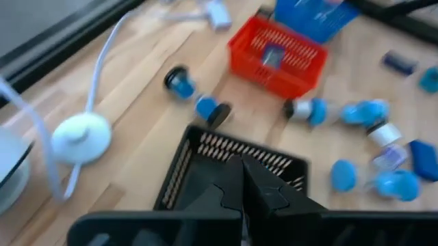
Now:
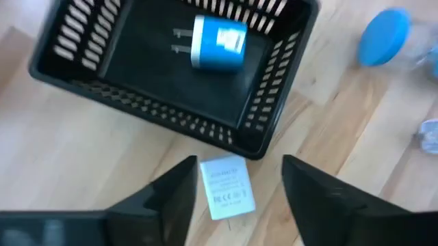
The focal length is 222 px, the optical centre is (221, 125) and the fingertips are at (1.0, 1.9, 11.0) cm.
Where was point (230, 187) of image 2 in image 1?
out of view
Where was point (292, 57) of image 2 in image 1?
[304, 190]
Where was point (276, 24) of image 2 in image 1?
[284, 171]
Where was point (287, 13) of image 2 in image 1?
[289, 166]
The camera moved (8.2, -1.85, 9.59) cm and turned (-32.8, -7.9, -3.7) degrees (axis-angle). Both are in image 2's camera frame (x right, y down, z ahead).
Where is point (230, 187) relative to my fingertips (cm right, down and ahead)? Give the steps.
Same point in image 1: out of view, so can't triangulate
Estimated depth ≈ 17.1 cm
Right of the camera = (x − centre x) × depth ÷ focal length = (230 − 221) × 17.1 ÷ 222 = 0.7 cm
Down from the camera = (y − centre y) × depth ÷ focal length = (187 − 125) × 17.1 ÷ 222 = 4.8 cm
Offset = (right, down, depth) − fingertips = (0.7, 4.8, 17.1) − (1.0, 1.9, 11.0) = (-0.3, 2.9, 6.1) cm
Would closing now pinch that exact spot? no
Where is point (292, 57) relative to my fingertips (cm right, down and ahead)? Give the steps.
Same point in image 1: (304, 190)
Lens distortion: small
Without the rotation = (304, 190) rotated by (32.8, 7.9, 3.7) degrees = (341, 66)
Shift in x = 341 − 292 = 49 px
Pixels from centre = 341 − 221 = 120 px
Depth = (focal length × move right − pixels from centre × move ahead) ÷ shift = (222 × 8.2 − 120 × 9.59) ÷ 49 = (1820.4 − 1150.8) ÷ 49 = 669.6 ÷ 49 = 13.7 cm
Right of the camera = (x − centre x) × depth ÷ focal length = (292 − 221) × 13.7 ÷ 222 = 4.4 cm
Down from the camera = (y − centre y) × depth ÷ focal length = (57 − 125) × 13.7 ÷ 222 = -4.2 cm
Offset = (right, down, depth) − fingertips = (4.4, -4.2, 13.7) − (1.0, 1.9, 11.0) = (3.4, -6.1, 2.7) cm
Would closing now pinch that exact spot? no
